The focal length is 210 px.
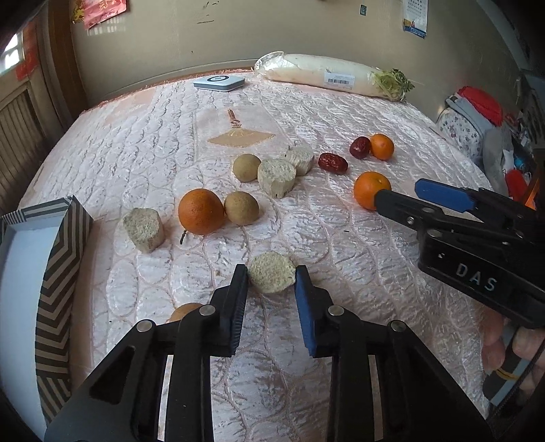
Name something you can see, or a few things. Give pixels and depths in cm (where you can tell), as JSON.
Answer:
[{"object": "brown round fruit", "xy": [185, 311]}, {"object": "quilted bedspread", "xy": [340, 238], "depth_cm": 15.0}, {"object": "striped box", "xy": [57, 258]}]

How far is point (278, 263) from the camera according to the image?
11.8cm

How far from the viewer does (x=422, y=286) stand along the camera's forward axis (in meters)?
0.125

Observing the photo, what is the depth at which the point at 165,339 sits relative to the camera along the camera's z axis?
0.064 m

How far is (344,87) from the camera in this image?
32.9 cm

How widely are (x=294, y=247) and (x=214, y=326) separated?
8.4 cm

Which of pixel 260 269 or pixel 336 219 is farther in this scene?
pixel 336 219

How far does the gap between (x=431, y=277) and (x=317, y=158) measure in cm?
15.6

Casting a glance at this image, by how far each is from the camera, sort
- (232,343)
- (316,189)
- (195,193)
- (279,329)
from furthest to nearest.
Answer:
(316,189)
(195,193)
(279,329)
(232,343)

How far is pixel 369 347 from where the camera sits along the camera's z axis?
6.1cm

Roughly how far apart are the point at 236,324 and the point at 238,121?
0.242 m

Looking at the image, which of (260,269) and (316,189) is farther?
(316,189)

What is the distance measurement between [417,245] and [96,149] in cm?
41.5

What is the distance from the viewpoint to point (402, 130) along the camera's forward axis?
0.272 meters

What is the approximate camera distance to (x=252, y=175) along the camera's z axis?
173 mm

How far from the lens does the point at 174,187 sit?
175 millimetres

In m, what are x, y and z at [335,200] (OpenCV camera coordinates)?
(0.055, -0.019, 0.172)

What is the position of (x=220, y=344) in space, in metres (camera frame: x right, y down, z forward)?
(-0.018, 0.045, 0.066)
